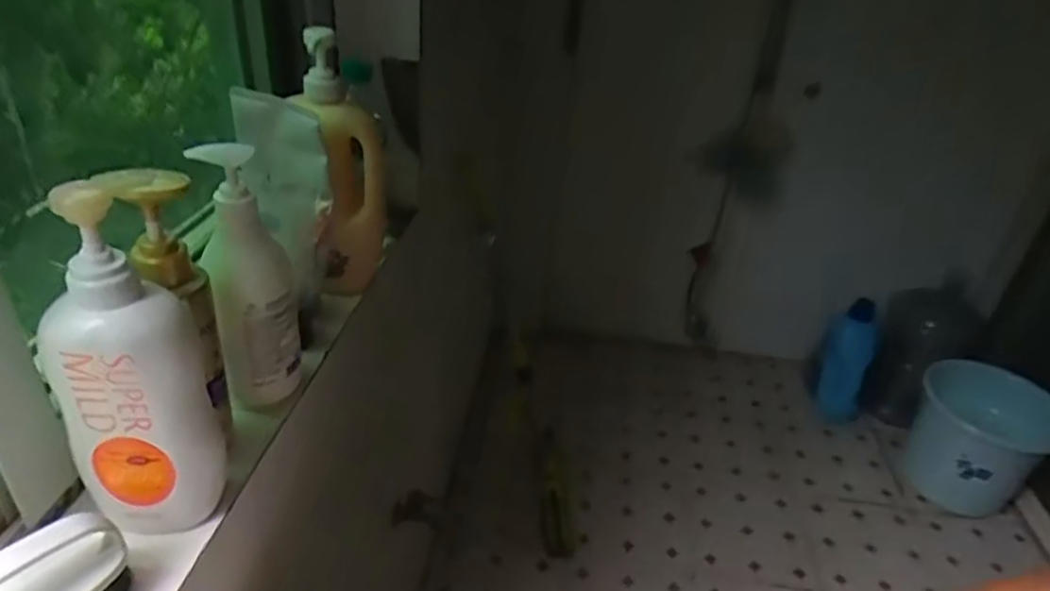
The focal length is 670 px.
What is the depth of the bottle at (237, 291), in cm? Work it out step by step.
Edge pixels: (218, 142), (278, 403)
Actual span ≈ 21.6 cm
Span in the image = √((278 − 218)² + (403 − 142)²) = 268 px
Depth = focal length × actual span / span in the image = 670 × 21.6 / 268 = 54.0 cm
